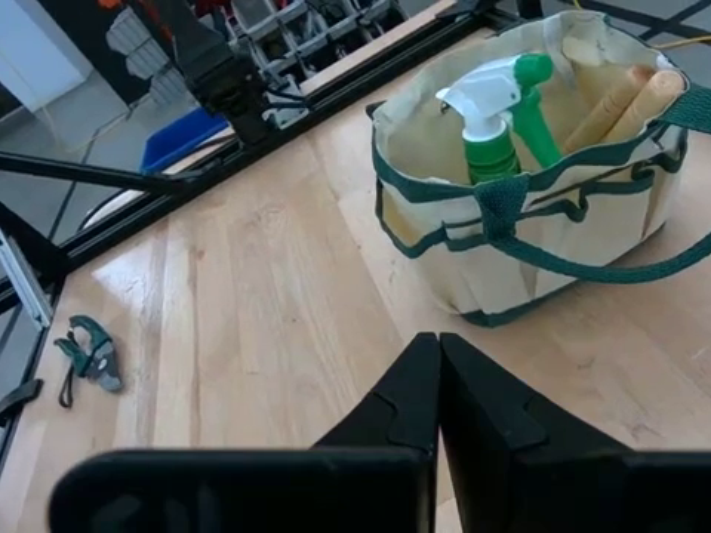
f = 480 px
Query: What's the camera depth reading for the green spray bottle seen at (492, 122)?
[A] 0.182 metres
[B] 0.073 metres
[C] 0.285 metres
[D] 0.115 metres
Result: C
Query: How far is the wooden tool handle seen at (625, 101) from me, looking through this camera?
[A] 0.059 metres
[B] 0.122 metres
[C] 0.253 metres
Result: C
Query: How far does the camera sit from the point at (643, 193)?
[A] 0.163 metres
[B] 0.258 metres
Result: B
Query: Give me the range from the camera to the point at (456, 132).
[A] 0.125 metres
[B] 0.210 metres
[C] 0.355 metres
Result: C
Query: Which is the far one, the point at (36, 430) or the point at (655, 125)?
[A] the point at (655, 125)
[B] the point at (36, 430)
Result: B
